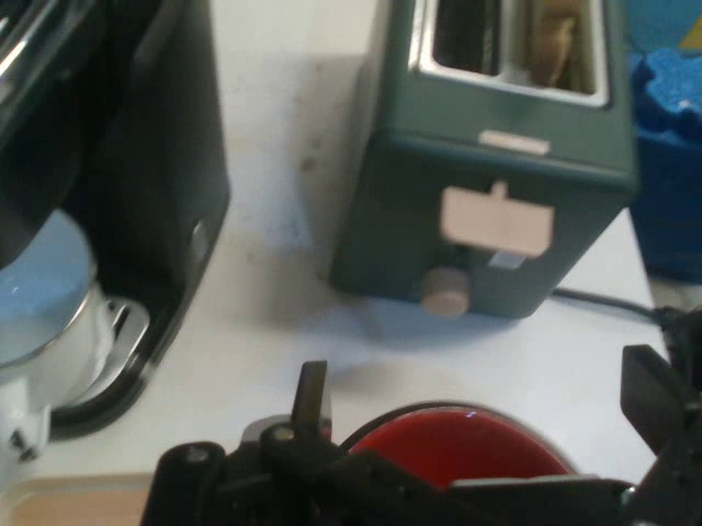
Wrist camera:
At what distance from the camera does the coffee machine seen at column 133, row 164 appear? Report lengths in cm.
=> From where the picture was taken, the coffee machine seen at column 133, row 164 is about 29.0 cm away.
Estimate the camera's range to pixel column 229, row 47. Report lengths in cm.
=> In camera coordinates, pixel column 229, row 47 has a depth of 51.7 cm.
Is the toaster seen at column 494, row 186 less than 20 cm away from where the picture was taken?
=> No.
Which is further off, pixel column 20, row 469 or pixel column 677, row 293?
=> In terms of distance to the camera, between pixel column 20, row 469 and pixel column 677, row 293 the larger belongs to pixel column 677, row 293.
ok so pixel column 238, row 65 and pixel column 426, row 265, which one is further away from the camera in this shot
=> Of pixel column 238, row 65 and pixel column 426, row 265, the more remote from the camera is pixel column 238, row 65.
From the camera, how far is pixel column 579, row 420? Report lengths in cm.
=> The camera depth at pixel column 579, row 420 is 40.8 cm.
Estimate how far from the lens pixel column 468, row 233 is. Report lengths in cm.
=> The depth of pixel column 468, row 233 is 29.3 cm.
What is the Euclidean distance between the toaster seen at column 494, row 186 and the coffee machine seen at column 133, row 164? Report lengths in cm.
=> The straight-line distance between the toaster seen at column 494, row 186 and the coffee machine seen at column 133, row 164 is 16.2 cm.
